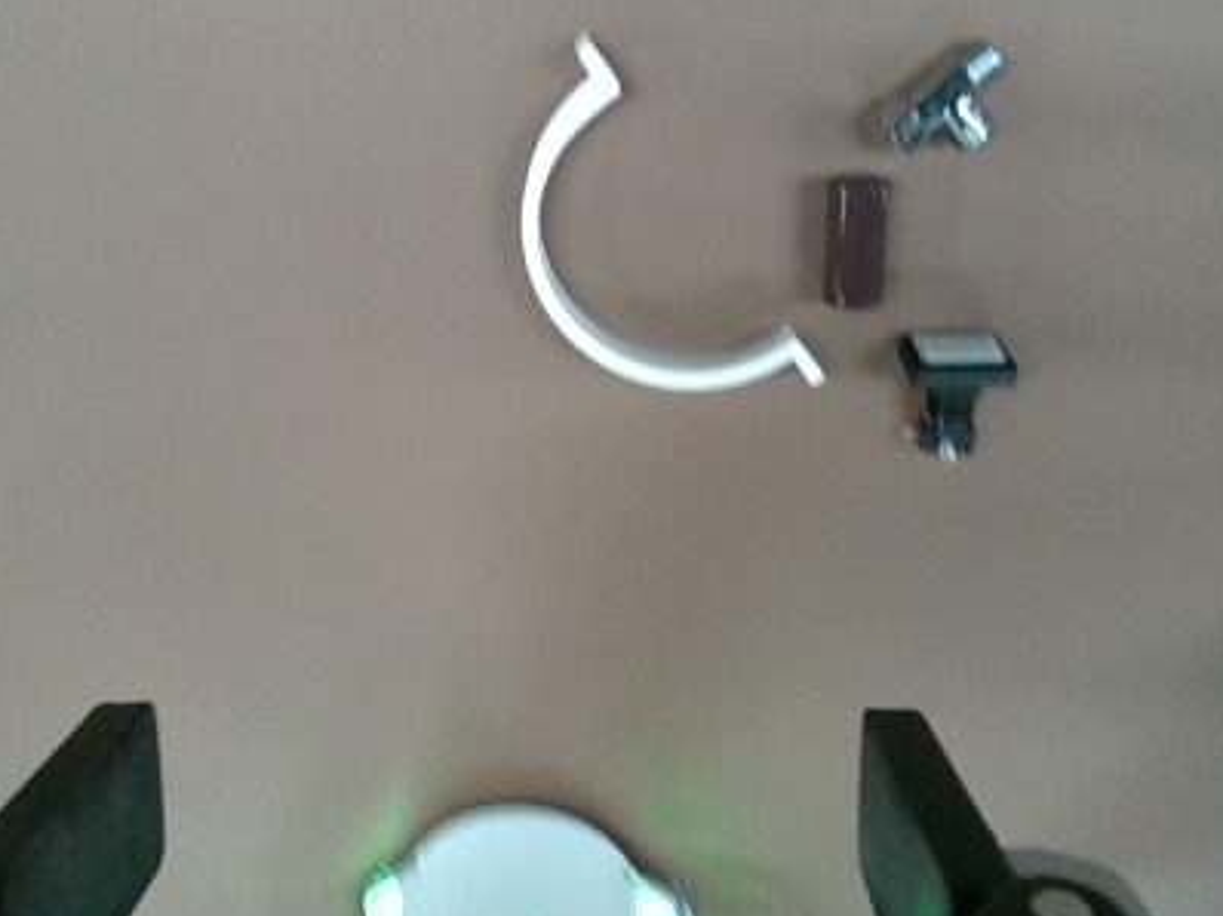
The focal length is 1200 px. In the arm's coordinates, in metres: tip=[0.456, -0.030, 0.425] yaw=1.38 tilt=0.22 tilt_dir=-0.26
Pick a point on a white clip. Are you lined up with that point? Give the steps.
White clip: at (539, 219)
Where the gripper would land: (576, 183)
Offset right in the picture ~ -0.018 m
Offset up in the picture ~ -0.018 m
Picture right, in the arm's axes = (cos(yaw), sin(yaw)) = (cos(1.38), sin(1.38)) = (0.190, 0.982)
Picture up, in the arm's axes = (-sin(yaw), cos(yaw)) = (-0.982, 0.190)
Move = offset right * picture right + offset up * picture up = -0.018 * (0.190, 0.982) + (-0.018) * (-0.982, 0.190) = (0.014, -0.021) m
Target = tip + move = (0.456, -0.030) + (0.014, -0.021) = (0.470, -0.051) m
Distance to move = sqrt(0.014**2 + (-0.021)**2) = 0.025 m
Lined up (within 0.02 m)? 0.025 >= 0.02, so no
